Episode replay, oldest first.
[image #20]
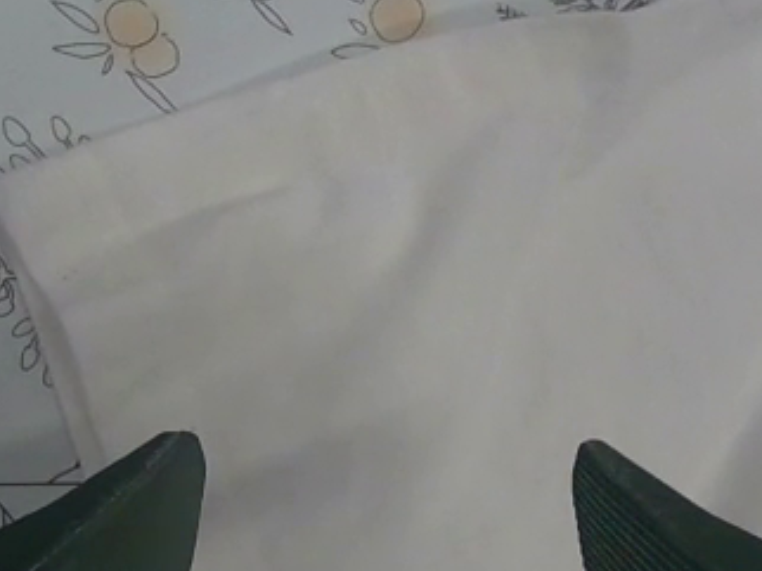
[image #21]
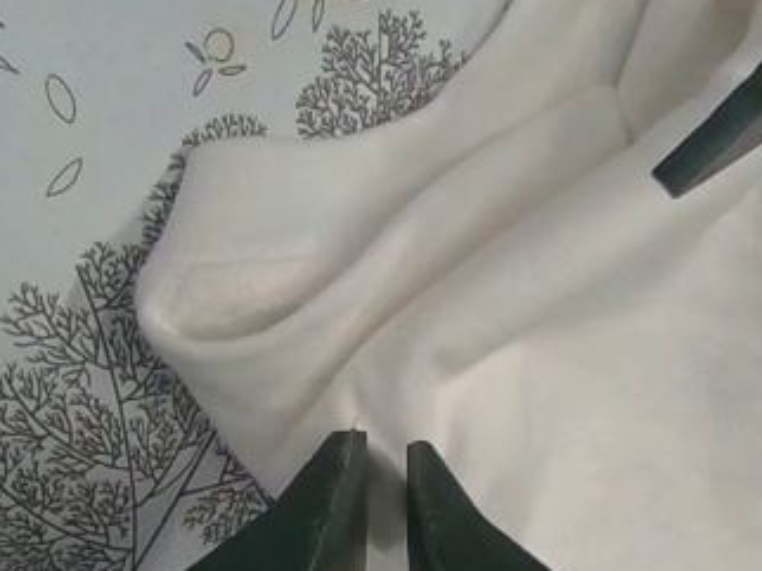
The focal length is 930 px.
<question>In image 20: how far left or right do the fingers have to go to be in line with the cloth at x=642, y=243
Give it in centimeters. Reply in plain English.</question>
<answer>To be in line with the cloth at x=642, y=243, the fingertips should slide 6.3 centimeters to the right.</answer>
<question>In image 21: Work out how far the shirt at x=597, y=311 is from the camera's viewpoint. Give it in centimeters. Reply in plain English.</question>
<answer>Looking through the camera, the shirt at x=597, y=311 is about 17.5 centimeters away.</answer>
